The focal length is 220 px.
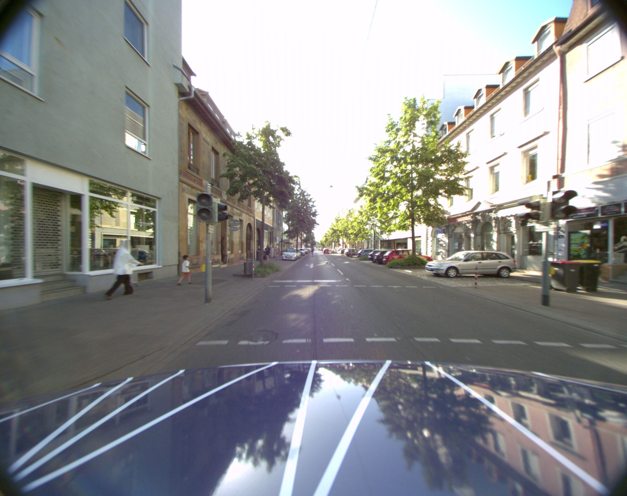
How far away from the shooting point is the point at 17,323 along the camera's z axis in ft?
14.0

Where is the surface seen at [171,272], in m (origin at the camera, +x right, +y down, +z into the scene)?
(-6.24, 0.96, 9.60)

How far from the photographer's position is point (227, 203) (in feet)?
51.5

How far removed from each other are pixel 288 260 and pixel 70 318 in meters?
23.4

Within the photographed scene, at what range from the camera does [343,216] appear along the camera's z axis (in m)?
62.4

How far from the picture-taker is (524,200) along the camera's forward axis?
1299cm

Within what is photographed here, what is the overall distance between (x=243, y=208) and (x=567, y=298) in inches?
777

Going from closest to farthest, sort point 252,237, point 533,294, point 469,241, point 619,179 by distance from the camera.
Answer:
point 533,294 → point 619,179 → point 469,241 → point 252,237

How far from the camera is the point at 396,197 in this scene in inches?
778

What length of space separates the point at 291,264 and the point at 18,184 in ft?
57.3

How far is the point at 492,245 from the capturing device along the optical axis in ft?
53.3

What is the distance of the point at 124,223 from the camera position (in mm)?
8160

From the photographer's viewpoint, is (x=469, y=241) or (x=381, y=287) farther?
(x=469, y=241)

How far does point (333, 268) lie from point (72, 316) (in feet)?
46.5

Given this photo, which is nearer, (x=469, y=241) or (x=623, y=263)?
(x=623, y=263)

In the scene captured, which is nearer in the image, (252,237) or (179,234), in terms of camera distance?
(179,234)

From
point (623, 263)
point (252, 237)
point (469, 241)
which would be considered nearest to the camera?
point (623, 263)

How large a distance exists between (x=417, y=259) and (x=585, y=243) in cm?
816

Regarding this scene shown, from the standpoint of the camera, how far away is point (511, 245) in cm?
1518

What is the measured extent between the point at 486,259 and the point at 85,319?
54.8 ft

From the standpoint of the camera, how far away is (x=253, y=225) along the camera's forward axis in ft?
74.4

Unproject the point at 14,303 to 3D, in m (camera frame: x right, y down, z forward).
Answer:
(-6.26, 1.09, 4.59)

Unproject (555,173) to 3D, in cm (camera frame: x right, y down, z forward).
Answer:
(1262, -403, 1153)
